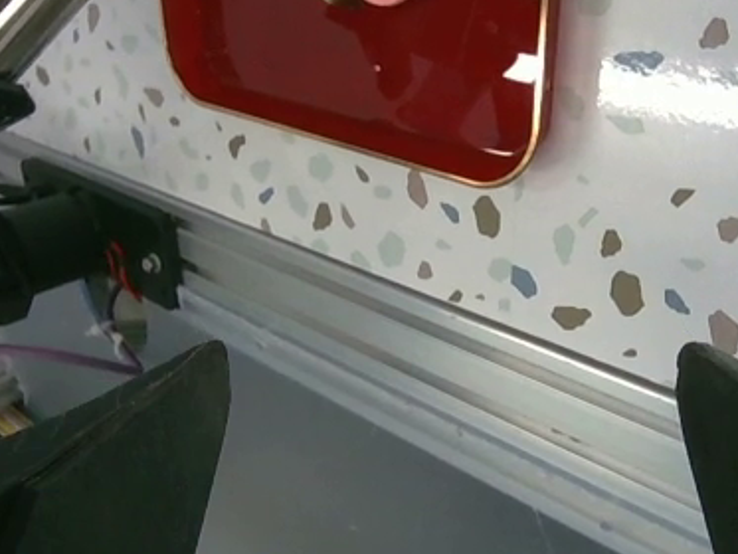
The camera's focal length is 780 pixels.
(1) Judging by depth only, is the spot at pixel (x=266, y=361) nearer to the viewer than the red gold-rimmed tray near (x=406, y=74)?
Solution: No
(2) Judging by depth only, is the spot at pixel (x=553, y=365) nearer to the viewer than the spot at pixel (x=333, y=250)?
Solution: Yes
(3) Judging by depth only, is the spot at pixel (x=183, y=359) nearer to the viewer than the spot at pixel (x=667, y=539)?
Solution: Yes
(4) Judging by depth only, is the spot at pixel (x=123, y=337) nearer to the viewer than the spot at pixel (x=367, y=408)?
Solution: No
